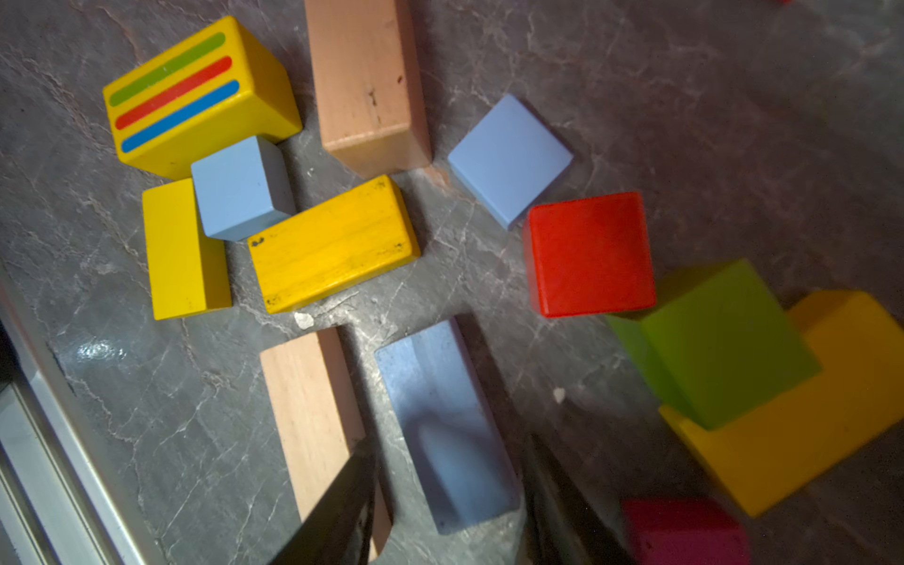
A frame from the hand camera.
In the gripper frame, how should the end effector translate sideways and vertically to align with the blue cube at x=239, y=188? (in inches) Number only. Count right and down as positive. [-3.1, -2.4]
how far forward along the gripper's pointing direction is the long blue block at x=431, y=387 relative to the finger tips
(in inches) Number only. 0.6
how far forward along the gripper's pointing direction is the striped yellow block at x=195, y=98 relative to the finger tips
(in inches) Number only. 2.3
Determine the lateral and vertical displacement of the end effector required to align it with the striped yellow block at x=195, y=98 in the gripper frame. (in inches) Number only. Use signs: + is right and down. [-3.4, -3.6]
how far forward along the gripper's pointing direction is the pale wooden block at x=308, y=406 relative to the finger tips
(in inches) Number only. 0.7
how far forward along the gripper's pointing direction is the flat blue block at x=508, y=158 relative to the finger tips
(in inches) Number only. 1.8
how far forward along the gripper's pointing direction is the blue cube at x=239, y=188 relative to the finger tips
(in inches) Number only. 2.3
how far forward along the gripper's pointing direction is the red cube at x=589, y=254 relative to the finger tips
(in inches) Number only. 0.6
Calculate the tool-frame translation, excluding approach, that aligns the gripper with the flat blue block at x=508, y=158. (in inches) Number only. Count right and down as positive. [0.8, -2.9]
